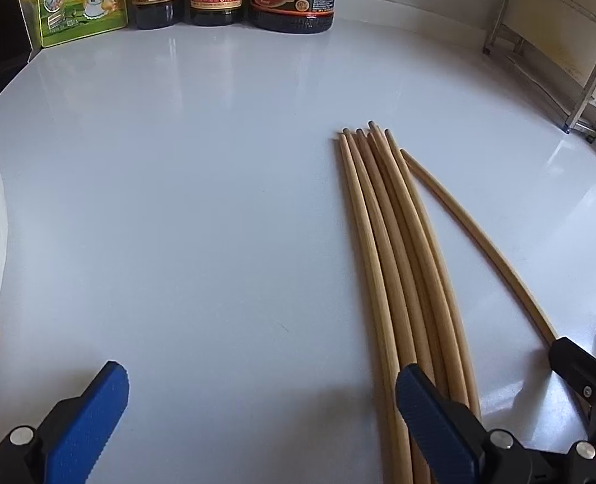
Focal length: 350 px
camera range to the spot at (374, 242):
162 mm
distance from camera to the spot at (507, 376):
134 mm
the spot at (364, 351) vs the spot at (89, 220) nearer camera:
the spot at (364, 351)
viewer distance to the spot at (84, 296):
129 mm
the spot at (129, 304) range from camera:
131 mm
